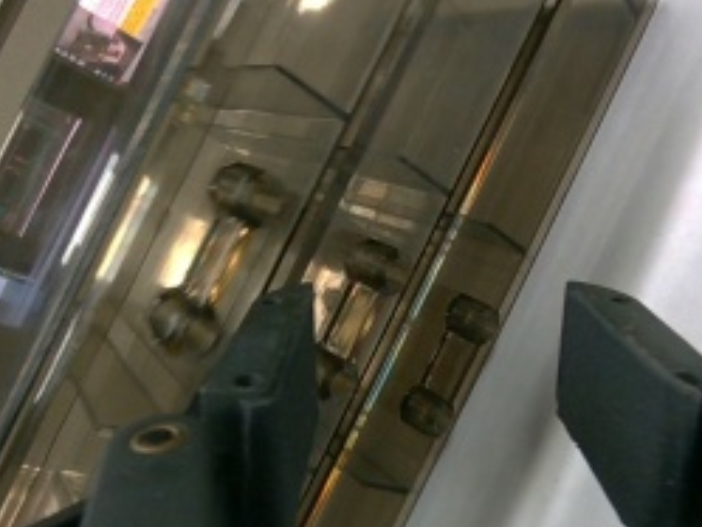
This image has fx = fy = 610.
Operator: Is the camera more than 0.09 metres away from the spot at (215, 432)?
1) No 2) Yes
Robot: 1
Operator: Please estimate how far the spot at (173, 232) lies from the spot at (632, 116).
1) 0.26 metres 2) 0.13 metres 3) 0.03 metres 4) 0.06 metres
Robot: 2
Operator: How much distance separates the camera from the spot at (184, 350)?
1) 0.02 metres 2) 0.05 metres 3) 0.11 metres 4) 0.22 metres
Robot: 3
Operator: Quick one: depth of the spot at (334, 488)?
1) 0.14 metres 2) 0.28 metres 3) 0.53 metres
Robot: 1
